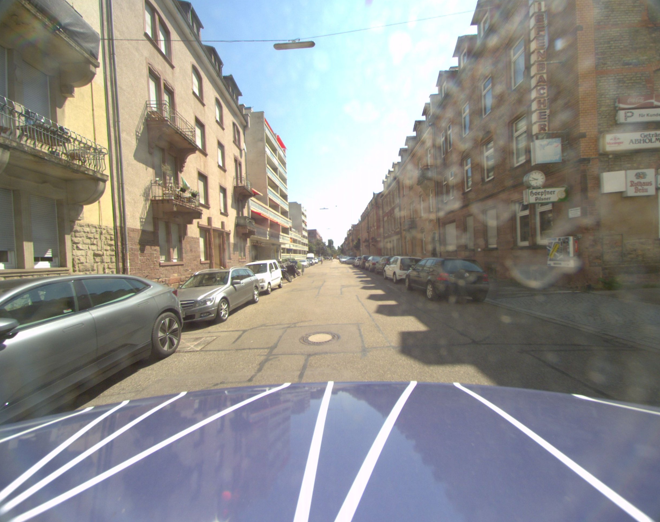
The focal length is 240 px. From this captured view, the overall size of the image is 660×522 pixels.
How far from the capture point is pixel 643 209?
25.3ft

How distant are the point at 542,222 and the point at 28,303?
549 inches

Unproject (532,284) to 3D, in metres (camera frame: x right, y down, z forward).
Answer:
(8.32, 0.98, 10.05)

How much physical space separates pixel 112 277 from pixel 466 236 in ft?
58.4

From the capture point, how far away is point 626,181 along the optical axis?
7.59 meters

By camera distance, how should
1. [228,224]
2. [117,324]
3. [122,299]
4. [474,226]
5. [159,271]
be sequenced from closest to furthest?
1. [117,324]
2. [122,299]
3. [159,271]
4. [474,226]
5. [228,224]

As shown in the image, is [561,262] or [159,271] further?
[159,271]

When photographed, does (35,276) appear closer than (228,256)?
Yes

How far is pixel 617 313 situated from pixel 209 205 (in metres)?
19.2

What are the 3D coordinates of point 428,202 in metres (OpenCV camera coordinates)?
(8.49, -5.02, 21.01)

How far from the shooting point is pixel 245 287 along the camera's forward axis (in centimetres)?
829

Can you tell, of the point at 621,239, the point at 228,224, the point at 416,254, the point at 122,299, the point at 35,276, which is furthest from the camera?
the point at 416,254

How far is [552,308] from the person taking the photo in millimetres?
6877

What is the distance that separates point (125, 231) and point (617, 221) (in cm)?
1727

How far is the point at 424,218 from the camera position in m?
22.5

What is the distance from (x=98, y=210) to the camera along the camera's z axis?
8.46m

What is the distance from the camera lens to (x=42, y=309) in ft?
9.29

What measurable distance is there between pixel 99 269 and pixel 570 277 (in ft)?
52.8

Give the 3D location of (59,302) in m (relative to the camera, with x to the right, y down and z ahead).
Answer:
(-3.16, 0.48, 2.89)

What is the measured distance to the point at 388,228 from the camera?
39.3 meters

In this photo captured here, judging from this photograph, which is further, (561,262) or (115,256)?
(115,256)

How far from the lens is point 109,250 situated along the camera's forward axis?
885 cm

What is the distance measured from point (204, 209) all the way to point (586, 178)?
59.5 feet
